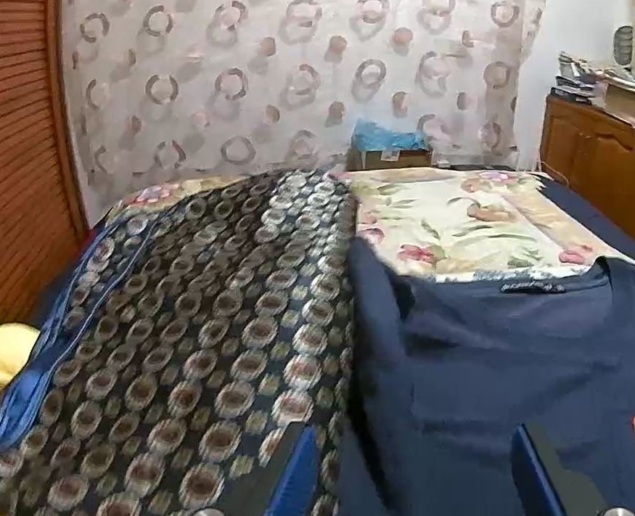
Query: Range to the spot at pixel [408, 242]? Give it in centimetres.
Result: 103.2 cm.
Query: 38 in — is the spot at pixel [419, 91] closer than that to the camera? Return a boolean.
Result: False
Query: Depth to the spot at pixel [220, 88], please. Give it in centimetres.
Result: 190.6 cm.
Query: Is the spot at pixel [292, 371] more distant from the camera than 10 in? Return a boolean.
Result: False
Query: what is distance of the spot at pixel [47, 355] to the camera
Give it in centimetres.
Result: 21.0 cm.
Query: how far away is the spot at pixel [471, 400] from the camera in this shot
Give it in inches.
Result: 9.2 in.
